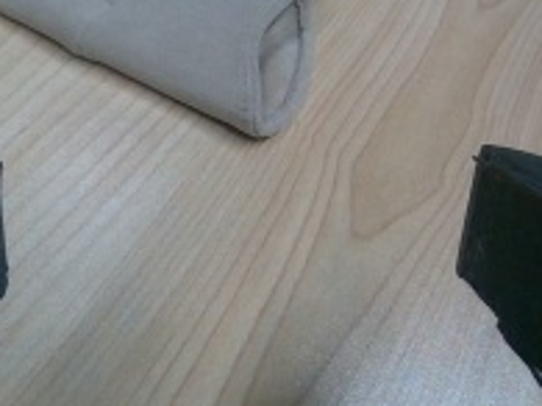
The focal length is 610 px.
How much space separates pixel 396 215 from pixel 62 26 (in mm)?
107

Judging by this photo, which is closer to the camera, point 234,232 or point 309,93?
point 234,232

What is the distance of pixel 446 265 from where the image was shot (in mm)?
155

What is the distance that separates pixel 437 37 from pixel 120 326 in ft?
0.497

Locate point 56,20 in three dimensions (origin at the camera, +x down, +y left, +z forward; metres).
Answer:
(-0.054, 0.063, 0.169)

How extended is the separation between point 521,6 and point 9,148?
19.7 centimetres

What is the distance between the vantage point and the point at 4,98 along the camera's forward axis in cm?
15.0

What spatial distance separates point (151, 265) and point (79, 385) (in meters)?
0.030

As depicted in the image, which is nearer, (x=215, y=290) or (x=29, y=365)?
(x=29, y=365)

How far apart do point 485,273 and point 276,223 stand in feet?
0.192

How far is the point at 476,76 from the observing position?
0.206 metres

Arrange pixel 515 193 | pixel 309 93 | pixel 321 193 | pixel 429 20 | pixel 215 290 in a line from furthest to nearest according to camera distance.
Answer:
pixel 429 20 > pixel 309 93 > pixel 321 193 > pixel 215 290 > pixel 515 193

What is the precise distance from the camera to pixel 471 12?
0.230m

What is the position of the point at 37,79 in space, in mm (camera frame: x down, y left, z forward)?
(-34, 64, 157)

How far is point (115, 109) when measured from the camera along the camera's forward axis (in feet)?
0.518

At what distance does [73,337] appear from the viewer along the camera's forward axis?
118 mm

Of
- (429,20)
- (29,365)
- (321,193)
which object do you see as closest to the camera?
(29,365)

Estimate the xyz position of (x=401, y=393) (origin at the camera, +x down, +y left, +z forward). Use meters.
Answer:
(0.039, -0.026, 0.131)

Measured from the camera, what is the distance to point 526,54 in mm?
221

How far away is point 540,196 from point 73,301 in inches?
3.44

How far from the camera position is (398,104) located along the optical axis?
188mm

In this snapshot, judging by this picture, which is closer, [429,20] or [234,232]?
[234,232]

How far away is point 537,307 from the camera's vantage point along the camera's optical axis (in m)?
0.089
